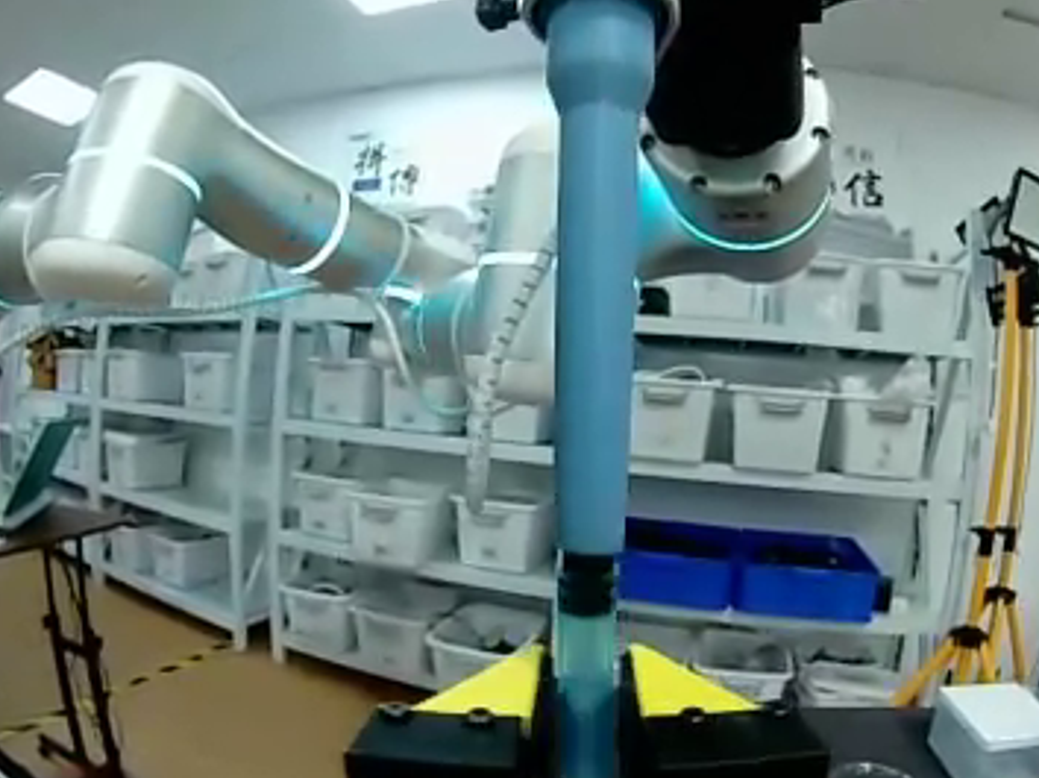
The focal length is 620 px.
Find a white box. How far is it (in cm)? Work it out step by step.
Position in the image: (503, 535)
Edges: (501, 497), (501, 571)
Apparent size = 571 - 497 = 74 px
True size ~ 24.1 cm
Distance from the camera = focal length * true size / apparent size = 620 * 24.1 / 74 = 201.9 cm
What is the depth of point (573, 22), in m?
0.074
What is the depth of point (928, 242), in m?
2.102
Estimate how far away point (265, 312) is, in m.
2.288
